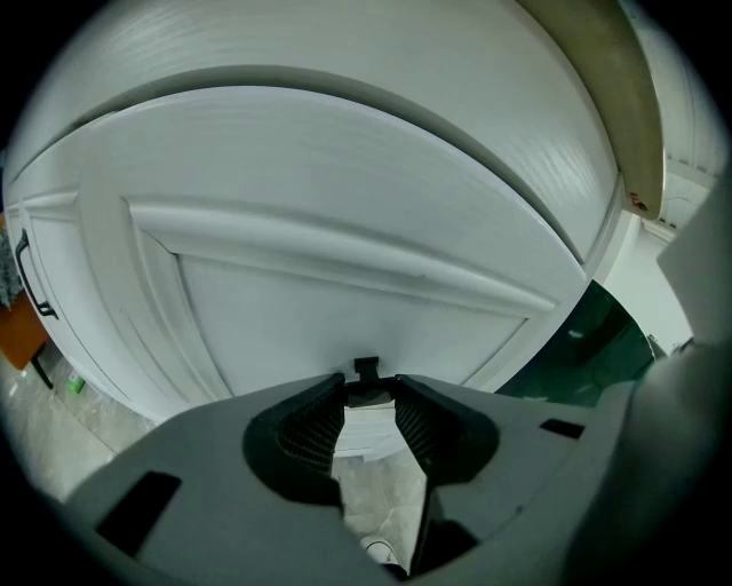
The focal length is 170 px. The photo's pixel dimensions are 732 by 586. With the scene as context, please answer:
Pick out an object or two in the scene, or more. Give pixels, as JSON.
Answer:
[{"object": "small black fitting", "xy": [367, 367]}]

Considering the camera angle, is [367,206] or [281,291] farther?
[281,291]

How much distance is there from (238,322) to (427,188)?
0.118 m

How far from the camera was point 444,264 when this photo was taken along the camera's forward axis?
0.253 ft

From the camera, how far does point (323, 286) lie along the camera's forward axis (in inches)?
3.27

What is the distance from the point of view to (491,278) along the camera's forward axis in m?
0.085

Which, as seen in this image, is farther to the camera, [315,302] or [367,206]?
[315,302]

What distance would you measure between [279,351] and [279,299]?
1.59 inches

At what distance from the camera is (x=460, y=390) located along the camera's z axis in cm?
6.6

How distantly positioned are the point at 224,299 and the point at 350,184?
0.087 metres

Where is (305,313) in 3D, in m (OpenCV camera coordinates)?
(-0.034, 0.012, 0.090)

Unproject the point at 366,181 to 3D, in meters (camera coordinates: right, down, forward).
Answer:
(-0.001, -0.037, 0.053)

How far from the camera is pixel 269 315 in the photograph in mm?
88

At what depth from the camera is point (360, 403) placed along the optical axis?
0.090m

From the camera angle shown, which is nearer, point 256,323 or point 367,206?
point 367,206

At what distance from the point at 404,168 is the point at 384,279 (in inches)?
1.78

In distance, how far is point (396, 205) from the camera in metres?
0.059

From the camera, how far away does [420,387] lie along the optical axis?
76 mm
